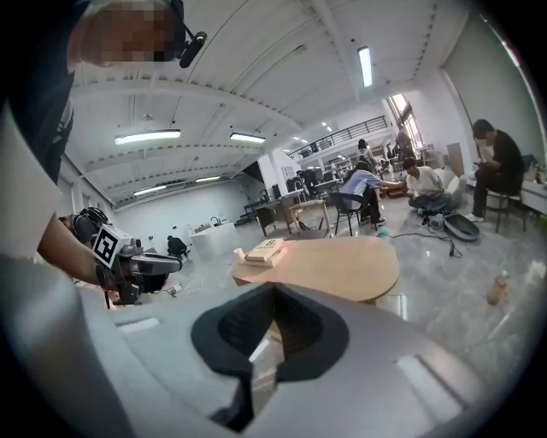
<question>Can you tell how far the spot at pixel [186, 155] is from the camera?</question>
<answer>Around 3208 millimetres.</answer>
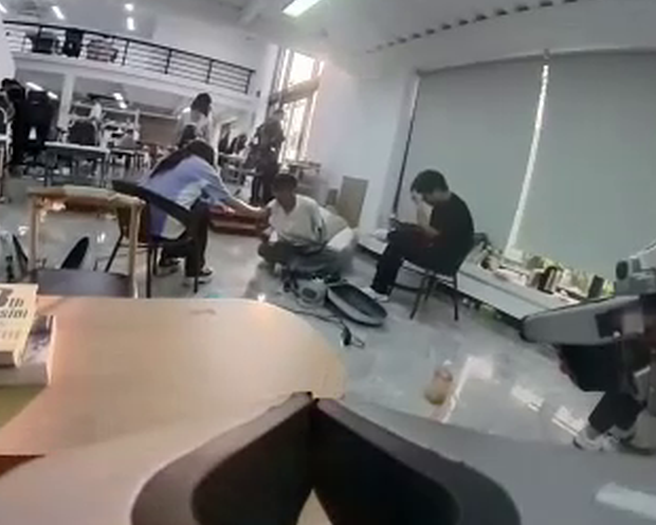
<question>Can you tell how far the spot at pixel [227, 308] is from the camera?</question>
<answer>Around 878 millimetres.</answer>
